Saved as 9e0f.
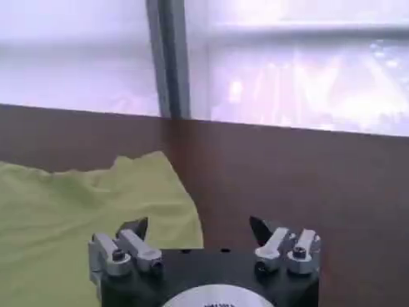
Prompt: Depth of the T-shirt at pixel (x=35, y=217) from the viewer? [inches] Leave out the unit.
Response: 15.0

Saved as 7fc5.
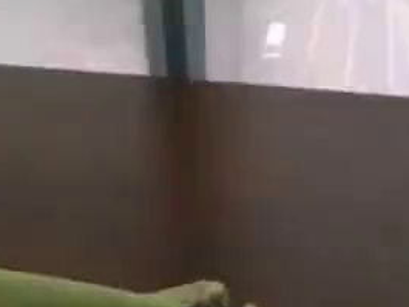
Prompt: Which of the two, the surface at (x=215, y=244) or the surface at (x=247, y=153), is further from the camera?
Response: surface at (x=247, y=153)

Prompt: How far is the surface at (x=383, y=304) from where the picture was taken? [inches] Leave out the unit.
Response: 12.8

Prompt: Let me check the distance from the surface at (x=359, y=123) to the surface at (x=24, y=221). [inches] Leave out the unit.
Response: 13.1

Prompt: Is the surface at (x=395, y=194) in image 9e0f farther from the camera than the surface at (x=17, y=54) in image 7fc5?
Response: No

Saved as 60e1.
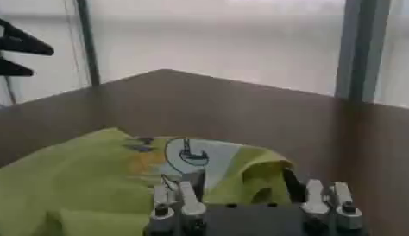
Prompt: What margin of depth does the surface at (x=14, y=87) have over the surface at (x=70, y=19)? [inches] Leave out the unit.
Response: 30.6

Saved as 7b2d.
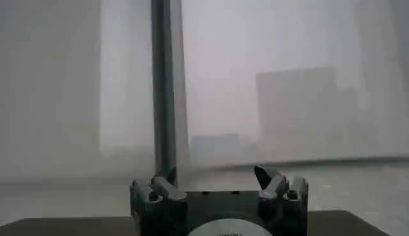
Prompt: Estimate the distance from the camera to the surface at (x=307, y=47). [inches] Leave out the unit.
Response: 36.6

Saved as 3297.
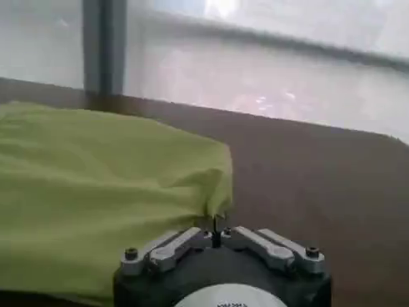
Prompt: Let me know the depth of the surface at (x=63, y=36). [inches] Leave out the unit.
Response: 25.7

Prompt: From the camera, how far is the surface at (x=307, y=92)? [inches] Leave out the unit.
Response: 28.7

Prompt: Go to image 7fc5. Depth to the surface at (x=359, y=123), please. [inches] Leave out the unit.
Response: 20.2

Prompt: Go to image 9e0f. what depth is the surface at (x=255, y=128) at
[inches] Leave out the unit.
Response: 23.2

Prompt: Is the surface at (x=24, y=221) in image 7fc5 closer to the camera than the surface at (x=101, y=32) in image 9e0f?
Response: Yes

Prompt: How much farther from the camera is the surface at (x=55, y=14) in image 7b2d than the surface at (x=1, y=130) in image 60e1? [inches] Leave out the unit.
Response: 24.4

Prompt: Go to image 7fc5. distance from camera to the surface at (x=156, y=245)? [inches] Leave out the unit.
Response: 14.9

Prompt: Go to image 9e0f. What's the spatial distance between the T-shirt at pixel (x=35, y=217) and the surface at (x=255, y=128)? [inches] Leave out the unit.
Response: 17.2

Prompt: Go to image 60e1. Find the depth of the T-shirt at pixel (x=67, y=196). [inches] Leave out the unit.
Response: 10.4

